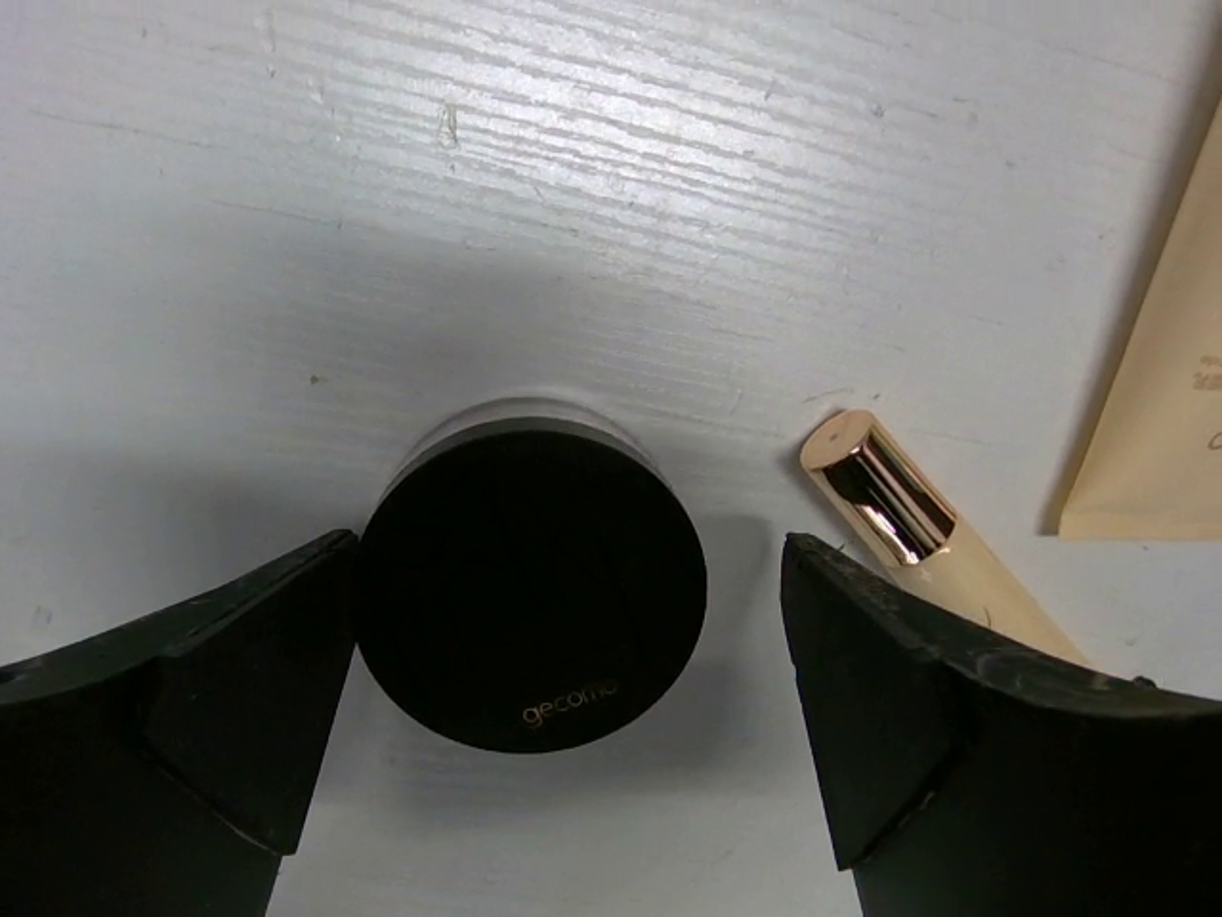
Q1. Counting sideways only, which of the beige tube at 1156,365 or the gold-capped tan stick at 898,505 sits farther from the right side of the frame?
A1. the gold-capped tan stick

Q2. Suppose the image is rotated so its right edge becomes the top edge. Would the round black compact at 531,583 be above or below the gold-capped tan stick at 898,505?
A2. below

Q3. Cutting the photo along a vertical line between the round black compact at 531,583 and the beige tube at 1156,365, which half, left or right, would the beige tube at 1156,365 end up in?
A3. right

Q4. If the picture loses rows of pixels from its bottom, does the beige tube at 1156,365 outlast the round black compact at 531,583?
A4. yes

